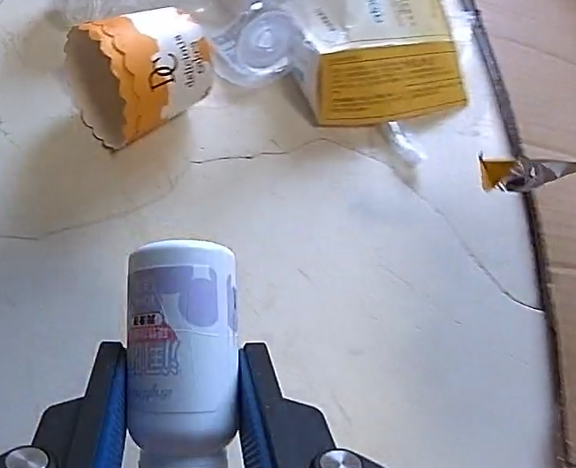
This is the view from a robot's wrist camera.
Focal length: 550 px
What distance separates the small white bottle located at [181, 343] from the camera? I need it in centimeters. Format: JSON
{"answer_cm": 10.0}
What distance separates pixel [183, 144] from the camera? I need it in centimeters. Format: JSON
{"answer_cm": 24.6}
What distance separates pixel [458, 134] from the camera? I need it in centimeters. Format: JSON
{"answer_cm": 29.1}
